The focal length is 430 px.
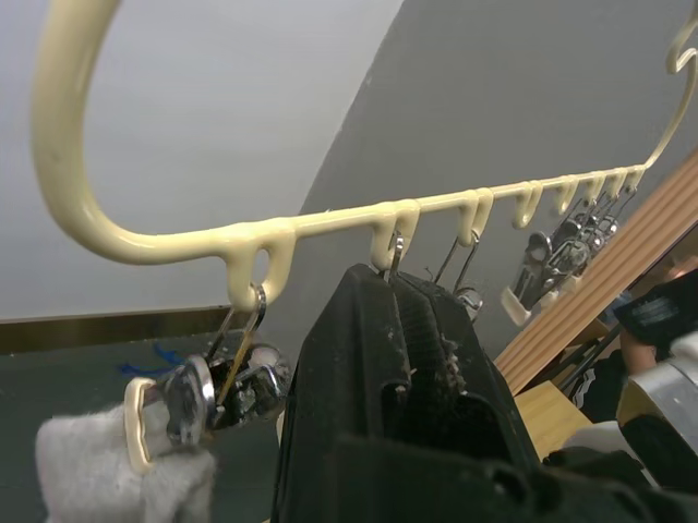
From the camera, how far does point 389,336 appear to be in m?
0.069

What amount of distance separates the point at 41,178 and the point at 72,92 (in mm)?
15

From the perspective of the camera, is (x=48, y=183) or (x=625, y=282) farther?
(x=625, y=282)

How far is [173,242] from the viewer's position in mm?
78

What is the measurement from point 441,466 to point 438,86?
0.895m

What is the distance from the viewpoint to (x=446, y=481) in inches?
1.81

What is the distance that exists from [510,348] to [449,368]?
1.920 ft

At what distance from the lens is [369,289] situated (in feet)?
0.257

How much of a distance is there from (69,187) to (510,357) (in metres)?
0.619

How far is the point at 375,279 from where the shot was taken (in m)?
0.082

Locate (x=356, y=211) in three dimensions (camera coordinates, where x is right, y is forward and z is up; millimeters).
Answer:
(1, 93, 10)

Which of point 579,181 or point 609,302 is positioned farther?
point 609,302

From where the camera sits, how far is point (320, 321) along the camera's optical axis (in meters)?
0.080

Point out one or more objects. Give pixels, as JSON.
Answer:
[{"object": "metal clip", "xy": [206, 391]}]

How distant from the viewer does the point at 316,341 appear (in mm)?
74

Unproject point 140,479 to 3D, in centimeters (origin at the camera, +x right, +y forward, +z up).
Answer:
(-4.7, 9.4, -4.9)

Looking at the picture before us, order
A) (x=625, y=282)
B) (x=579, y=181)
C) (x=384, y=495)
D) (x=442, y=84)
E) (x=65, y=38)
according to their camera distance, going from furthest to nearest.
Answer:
1. (x=442, y=84)
2. (x=625, y=282)
3. (x=579, y=181)
4. (x=65, y=38)
5. (x=384, y=495)

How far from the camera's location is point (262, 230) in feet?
0.272
